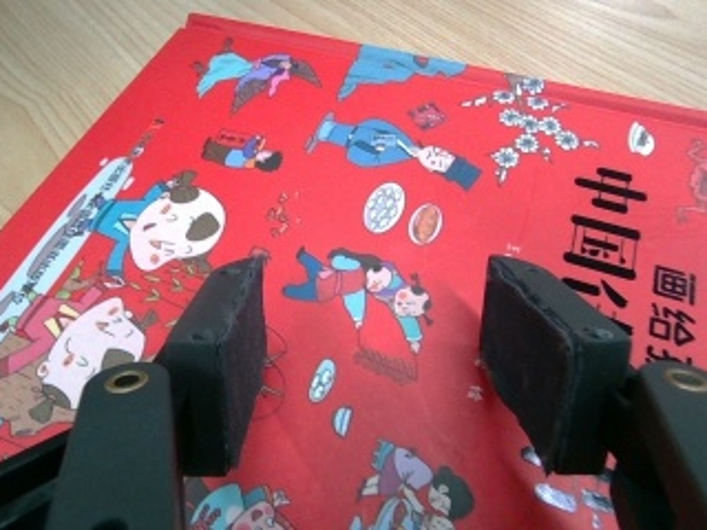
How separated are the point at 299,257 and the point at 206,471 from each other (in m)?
0.063

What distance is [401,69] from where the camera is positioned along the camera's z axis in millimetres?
160

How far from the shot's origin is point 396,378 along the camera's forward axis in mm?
107

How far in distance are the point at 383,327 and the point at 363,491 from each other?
0.116 ft

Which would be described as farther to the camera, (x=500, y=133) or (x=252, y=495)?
(x=500, y=133)

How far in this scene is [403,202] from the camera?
13.2cm

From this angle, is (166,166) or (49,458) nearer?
(49,458)

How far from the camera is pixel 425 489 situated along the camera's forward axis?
3.75 inches

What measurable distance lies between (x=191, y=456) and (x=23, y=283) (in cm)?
8.6

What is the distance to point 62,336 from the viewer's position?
0.115 metres

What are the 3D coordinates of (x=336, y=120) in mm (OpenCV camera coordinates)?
(-5, -45, 149)

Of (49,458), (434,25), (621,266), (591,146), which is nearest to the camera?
(49,458)

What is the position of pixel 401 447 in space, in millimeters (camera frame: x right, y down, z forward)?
(10, 38, 99)

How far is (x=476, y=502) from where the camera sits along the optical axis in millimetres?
94

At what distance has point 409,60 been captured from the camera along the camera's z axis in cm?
16.3

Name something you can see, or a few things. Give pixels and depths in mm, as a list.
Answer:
- red cover (442,166): 138 mm

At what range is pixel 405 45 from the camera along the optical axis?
0.184 metres

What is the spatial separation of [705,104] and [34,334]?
0.700 ft
